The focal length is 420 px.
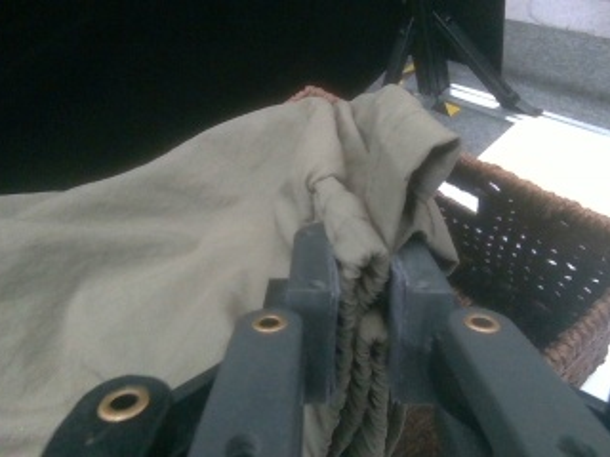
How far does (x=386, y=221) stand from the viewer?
89 millimetres

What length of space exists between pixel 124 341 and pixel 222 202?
0.067 metres

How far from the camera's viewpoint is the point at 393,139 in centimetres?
9.6

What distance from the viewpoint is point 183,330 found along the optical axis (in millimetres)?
145

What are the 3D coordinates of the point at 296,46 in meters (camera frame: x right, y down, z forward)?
(-0.022, -0.492, 1.117)

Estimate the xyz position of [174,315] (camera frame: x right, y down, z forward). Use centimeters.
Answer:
(-4.9, 3.3, 15.7)

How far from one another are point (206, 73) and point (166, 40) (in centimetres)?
11.8

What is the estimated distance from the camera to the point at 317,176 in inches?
4.11

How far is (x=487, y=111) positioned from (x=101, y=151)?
1157mm

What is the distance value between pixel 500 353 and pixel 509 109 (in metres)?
1.440

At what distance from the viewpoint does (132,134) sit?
96.1 cm

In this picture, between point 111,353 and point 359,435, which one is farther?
point 111,353

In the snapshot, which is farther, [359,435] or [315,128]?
[315,128]

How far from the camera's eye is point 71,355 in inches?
6.96

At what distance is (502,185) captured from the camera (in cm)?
21.9

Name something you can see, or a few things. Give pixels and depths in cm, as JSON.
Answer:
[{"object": "cloth", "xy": [151, 248], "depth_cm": 18.5}]

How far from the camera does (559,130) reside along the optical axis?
39.8 centimetres

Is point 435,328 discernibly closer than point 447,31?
Yes
